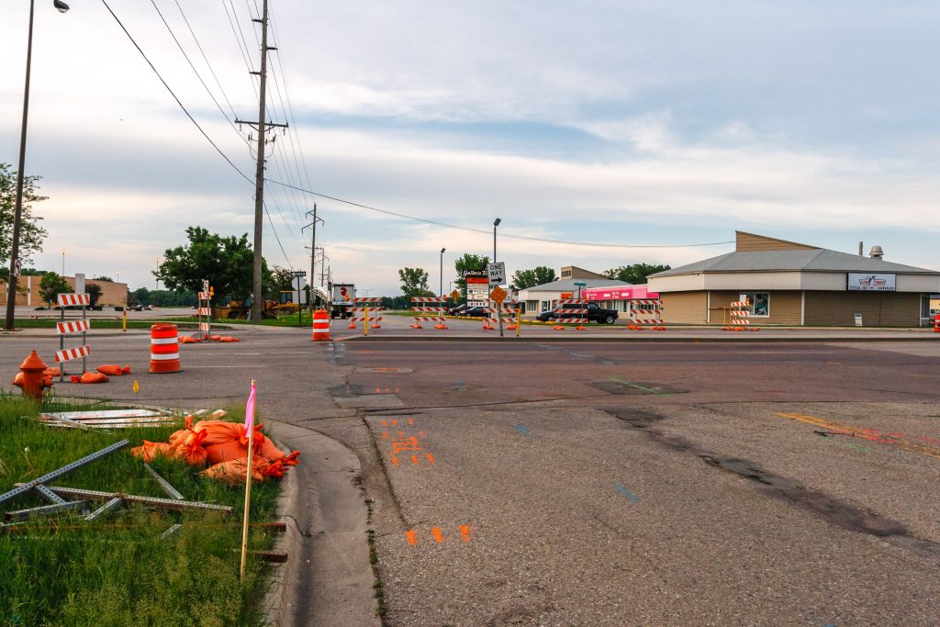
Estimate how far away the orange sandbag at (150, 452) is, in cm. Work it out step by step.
Endpoints: (131, 450), (173, 454)
True size ≈ 35.5 cm
Size in the image = √((173 − 131)² + (454 − 450)²) = 42 px
Focal length ≈ 660 px
Depth = focal length × true size / size in the image = 660 × 35.5 / 42 = 557.9 cm
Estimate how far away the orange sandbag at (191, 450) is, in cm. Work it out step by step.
Endpoints: (192, 431), (192, 466)
True size ≈ 28.9 cm
Size in the image = 466 − 431 = 35 px
Depth = focal length × true size / size in the image = 660 × 28.9 / 35 = 545.0 cm
